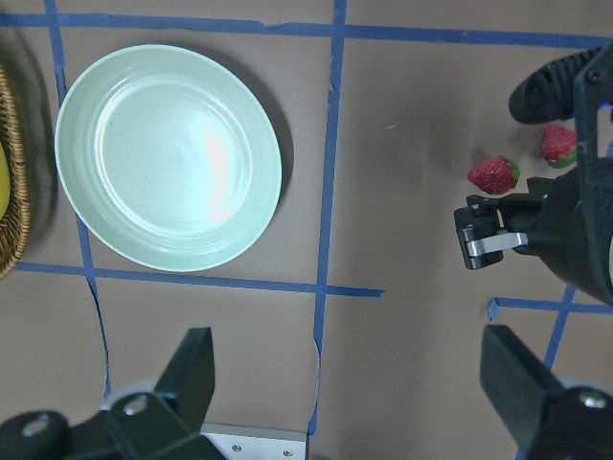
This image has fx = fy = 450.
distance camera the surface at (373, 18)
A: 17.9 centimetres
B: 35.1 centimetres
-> B
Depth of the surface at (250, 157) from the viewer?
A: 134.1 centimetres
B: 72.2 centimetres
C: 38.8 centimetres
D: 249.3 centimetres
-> C
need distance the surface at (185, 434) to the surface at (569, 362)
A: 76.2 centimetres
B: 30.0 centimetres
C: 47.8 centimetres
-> C
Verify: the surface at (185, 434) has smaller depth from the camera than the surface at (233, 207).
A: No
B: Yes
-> B
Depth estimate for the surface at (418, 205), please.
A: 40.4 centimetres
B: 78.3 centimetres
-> A
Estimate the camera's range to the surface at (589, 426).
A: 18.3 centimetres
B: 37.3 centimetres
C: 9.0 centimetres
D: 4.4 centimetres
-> C
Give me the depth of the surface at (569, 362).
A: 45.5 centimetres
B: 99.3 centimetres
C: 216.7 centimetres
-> A
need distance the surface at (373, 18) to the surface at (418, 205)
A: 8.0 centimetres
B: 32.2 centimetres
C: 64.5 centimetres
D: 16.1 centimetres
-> D
